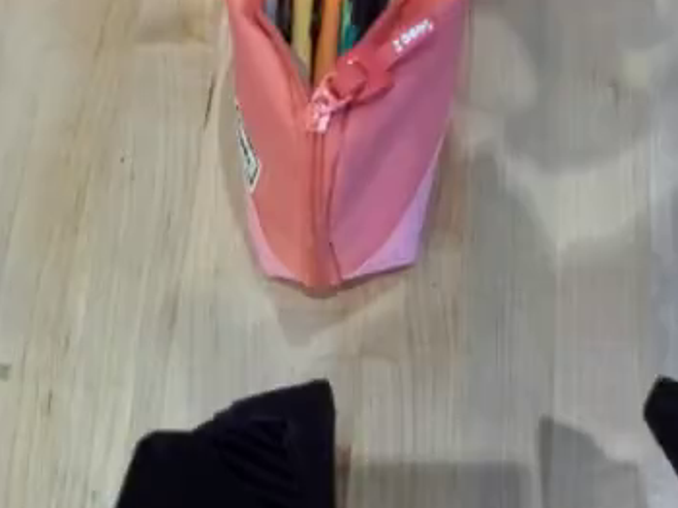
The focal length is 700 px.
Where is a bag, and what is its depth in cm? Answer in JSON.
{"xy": [339, 140], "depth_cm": 26.6}
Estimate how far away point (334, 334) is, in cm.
34.1
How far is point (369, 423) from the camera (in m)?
0.33
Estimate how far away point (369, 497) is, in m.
0.32
